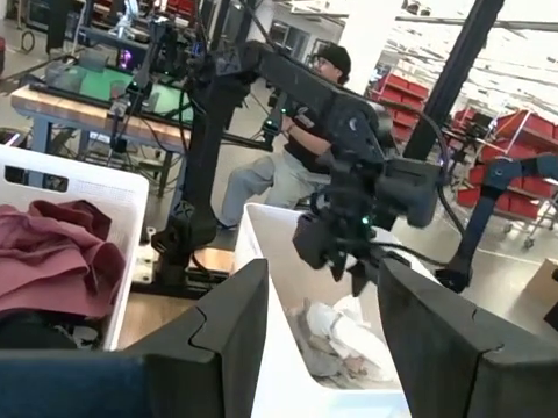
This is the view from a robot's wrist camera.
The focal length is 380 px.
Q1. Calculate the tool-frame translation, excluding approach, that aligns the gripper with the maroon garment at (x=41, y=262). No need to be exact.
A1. 28 centimeters left / 13 centimeters down

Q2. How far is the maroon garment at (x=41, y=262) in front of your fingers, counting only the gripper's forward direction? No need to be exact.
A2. Roughly 26 centimeters

